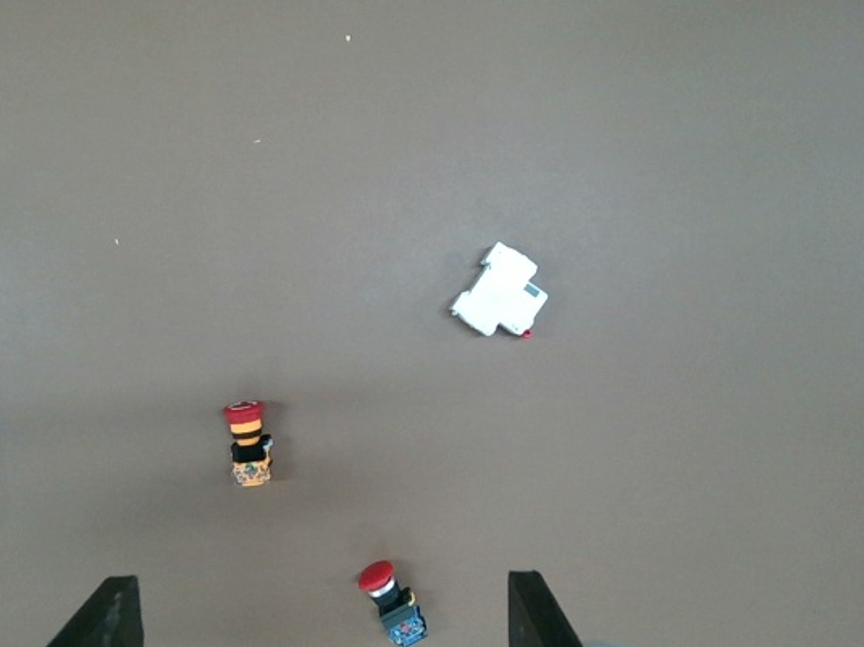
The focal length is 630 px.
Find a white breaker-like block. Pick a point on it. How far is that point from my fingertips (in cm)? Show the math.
Where the fingertips would meet: pixel (324, 584), depth ≈ 16.4 cm
White breaker-like block: pixel (499, 288), depth ≈ 56.3 cm
Forward = object depth - fingertip depth = 56.3 - 16.4 = 39.9 cm
Right of the fingertips ≈ 13.2 cm
Down from the fingertips ≈ -12.2 cm
Straight-line distance = √(forward² + right² + down²) = √(39.9² + 13.2² + (-12.2)²) = 43.8 cm
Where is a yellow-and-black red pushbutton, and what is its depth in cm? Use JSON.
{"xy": [246, 439], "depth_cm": 58.8}
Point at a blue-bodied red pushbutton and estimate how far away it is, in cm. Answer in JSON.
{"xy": [394, 602], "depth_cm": 60.3}
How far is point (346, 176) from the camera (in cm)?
59.4
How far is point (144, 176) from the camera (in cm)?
59.9
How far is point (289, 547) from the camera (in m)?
0.624
